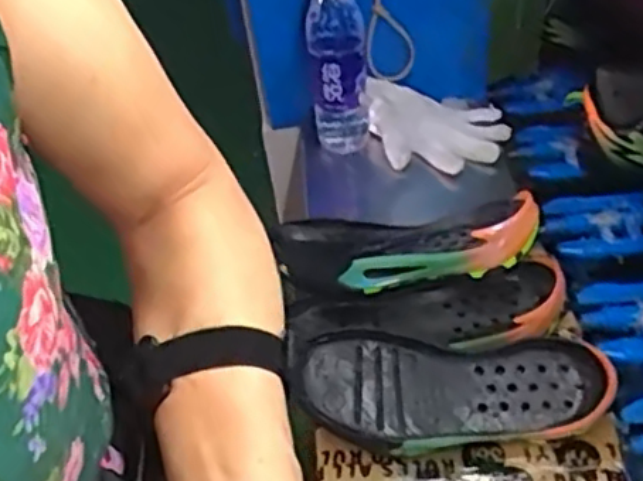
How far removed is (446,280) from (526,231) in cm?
8.6

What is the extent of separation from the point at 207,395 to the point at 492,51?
0.763 metres

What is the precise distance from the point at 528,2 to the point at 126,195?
723 millimetres

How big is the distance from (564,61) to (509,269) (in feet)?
1.515

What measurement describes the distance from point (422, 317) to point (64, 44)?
0.509 meters

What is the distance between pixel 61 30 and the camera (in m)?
0.308

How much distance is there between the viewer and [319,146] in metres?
1.010

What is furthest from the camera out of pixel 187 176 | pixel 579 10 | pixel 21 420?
pixel 579 10

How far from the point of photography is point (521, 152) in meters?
1.006

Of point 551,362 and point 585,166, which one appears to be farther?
point 585,166

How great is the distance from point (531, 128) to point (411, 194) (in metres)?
0.179

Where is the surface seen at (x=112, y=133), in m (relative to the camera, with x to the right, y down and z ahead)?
(-0.089, -0.046, 0.347)

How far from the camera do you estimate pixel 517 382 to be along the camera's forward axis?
0.672 m

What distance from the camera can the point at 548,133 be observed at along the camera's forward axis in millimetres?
1022

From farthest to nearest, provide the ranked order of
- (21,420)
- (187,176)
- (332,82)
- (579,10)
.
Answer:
(579,10), (332,82), (187,176), (21,420)

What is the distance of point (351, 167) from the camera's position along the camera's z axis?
101.8 centimetres

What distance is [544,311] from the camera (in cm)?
71.9

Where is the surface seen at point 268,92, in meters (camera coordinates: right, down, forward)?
(-0.068, -0.188, 1.040)

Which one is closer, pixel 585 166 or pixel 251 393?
pixel 251 393

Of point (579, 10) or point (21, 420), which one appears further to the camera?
point (579, 10)

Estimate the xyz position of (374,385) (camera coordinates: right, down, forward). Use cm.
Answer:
(4.4, 12.1, 68.4)

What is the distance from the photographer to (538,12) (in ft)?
3.273

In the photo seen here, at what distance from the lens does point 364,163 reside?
101.5 cm
